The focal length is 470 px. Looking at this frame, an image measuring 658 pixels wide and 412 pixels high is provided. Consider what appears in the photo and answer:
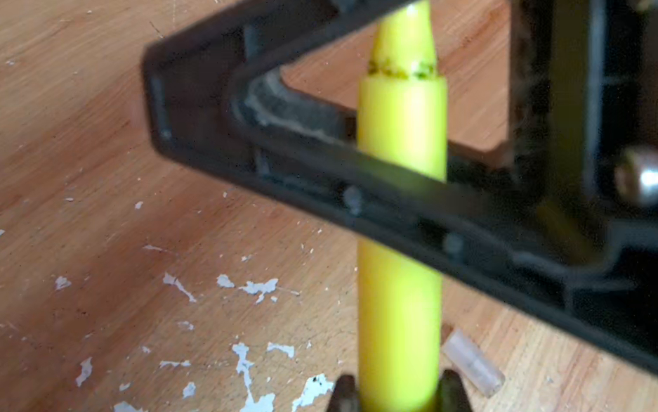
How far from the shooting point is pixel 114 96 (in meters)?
0.319

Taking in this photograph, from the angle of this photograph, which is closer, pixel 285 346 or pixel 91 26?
pixel 285 346

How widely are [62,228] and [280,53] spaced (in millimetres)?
262

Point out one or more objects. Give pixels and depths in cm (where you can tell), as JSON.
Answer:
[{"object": "yellow pen", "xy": [402, 131], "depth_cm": 7.1}, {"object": "clear pen cap", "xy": [470, 365]}]

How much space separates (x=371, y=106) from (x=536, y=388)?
0.263 meters

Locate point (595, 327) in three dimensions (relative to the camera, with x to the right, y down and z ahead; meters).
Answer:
(0.034, 0.014, 0.059)

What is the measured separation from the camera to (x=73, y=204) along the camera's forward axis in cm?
29.1

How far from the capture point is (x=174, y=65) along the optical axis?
69mm

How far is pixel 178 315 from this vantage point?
27.6 cm

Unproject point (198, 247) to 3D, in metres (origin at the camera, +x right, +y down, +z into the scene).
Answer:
(-0.072, 0.019, 0.290)

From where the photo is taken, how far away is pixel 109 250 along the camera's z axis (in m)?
0.284

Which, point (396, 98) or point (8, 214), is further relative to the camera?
point (8, 214)

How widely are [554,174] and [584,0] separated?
2.4cm

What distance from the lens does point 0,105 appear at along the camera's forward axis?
308 mm

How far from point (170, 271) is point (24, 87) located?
0.148 metres

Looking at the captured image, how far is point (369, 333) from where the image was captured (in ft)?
0.275

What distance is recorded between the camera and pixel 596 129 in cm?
5.6
